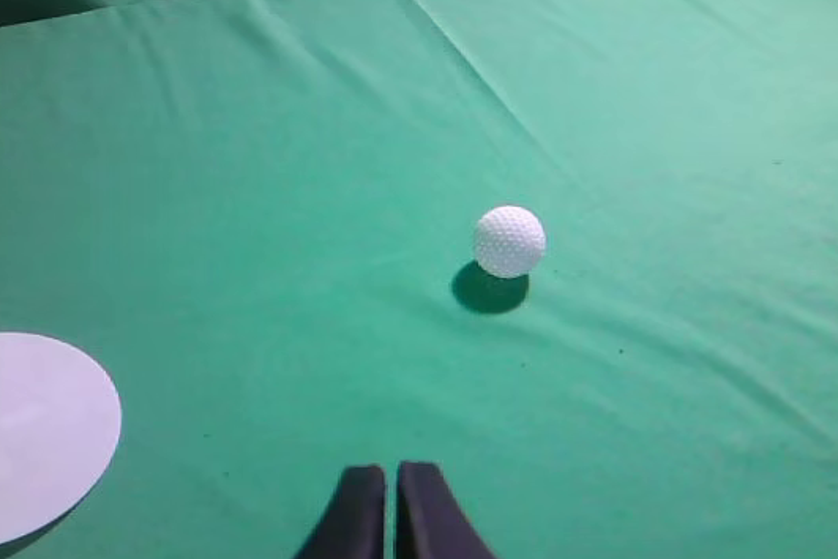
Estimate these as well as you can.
true width of the white dimpled ball: 1.5 inches
depth reading for the white dimpled ball: 16.1 inches
